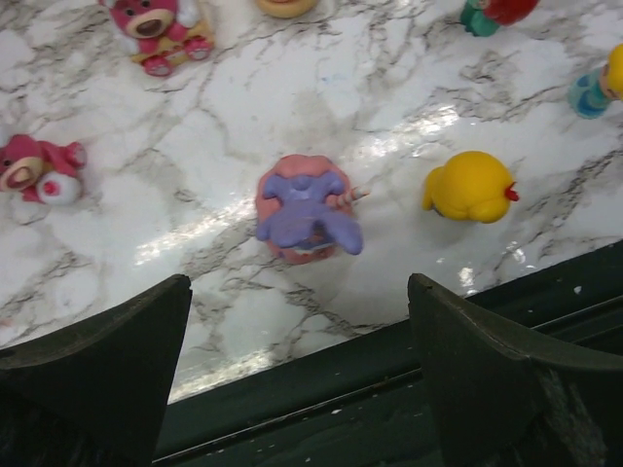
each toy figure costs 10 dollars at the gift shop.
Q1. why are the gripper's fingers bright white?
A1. they aren't, they're dark, nearly black

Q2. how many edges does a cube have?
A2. 12 edges

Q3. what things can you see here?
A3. small toy figures, a marble-look surface, dark gripper fingers

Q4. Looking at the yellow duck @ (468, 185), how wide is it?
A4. about 3.5 cm

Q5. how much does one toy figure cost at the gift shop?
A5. one toy figure costs 10 dollars.

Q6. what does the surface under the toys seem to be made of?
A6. it looks like white marble with grey veins, or something printed to look like it.

